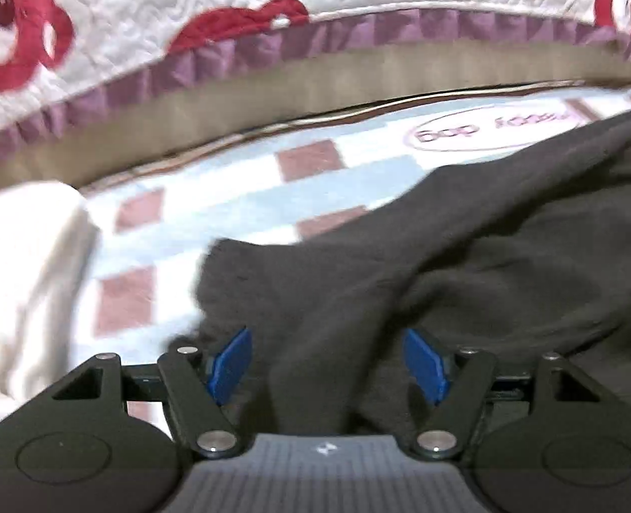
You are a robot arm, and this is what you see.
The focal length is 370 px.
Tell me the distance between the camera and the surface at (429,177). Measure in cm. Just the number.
32.0
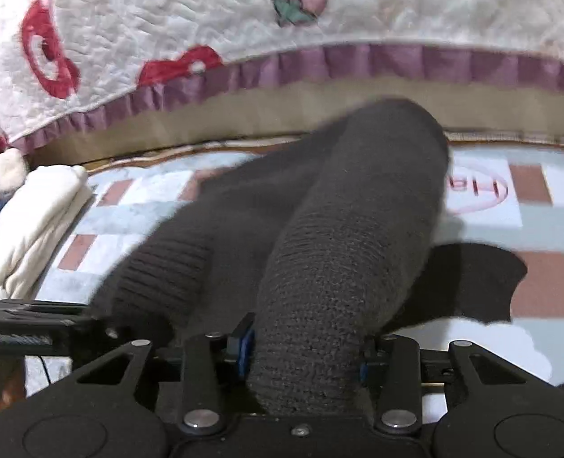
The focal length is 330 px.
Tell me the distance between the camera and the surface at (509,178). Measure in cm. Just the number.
31.6
